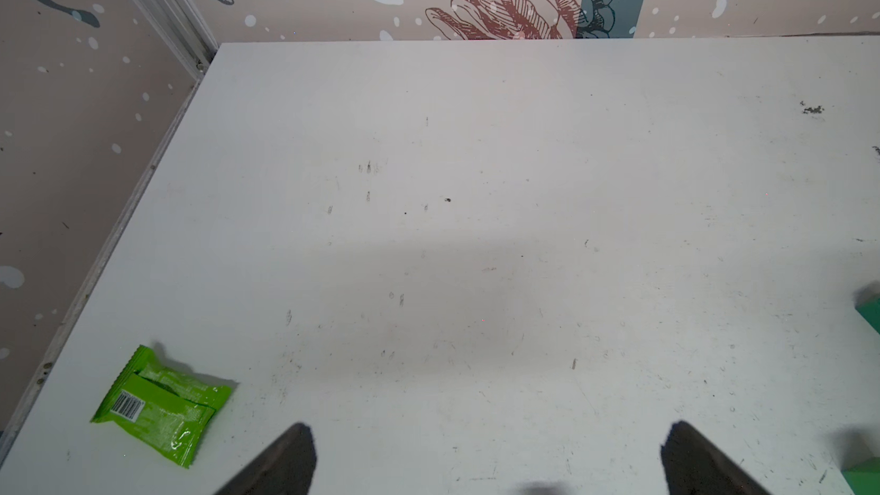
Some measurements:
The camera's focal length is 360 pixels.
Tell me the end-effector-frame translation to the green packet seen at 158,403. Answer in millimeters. 244 to the left, 136 down and 122 forward
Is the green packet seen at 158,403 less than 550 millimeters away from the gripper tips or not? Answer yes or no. yes
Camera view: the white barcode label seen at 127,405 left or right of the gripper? left
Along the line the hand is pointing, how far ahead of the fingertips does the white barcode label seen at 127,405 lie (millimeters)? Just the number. 121
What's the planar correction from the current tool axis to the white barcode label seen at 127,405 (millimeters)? 267 to the left and 137 down
